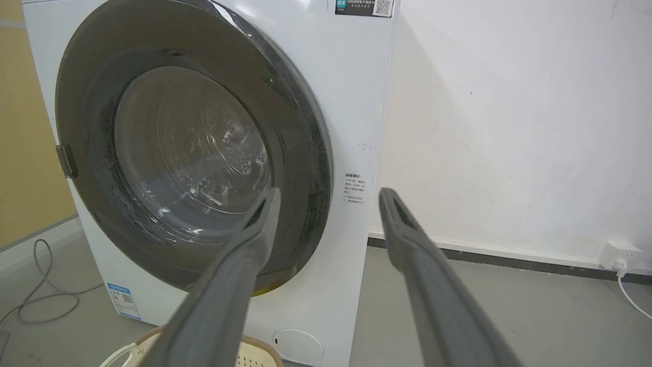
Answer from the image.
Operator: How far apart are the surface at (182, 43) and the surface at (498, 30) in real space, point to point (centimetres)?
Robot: 77.3 centimetres.
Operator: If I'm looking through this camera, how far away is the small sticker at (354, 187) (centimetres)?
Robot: 36.8 centimetres.
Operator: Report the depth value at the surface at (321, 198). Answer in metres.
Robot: 0.337 metres.
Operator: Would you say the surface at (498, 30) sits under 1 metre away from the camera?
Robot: Yep.
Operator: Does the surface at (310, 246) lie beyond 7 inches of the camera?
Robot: Yep.
